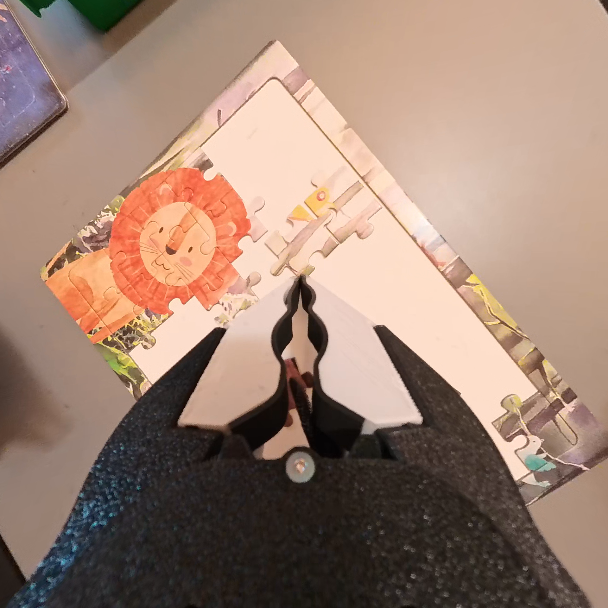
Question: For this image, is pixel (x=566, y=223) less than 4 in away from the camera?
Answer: no

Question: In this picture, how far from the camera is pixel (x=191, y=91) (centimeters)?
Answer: approximately 16.0 cm

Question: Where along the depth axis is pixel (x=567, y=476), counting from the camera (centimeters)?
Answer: approximately 14.2 cm

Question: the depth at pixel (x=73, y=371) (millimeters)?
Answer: approximately 178 mm

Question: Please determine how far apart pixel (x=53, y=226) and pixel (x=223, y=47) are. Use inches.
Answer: approximately 6.4 in

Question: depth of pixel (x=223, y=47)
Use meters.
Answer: approximately 0.156 m

